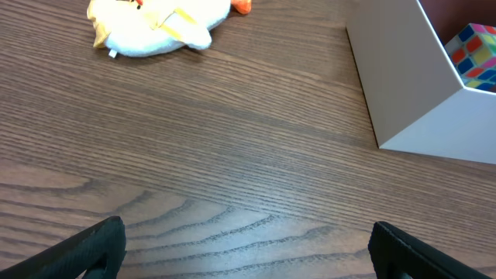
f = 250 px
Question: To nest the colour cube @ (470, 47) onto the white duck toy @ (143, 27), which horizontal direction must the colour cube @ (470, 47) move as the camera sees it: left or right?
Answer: left

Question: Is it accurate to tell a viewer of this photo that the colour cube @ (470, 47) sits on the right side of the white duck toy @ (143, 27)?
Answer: yes

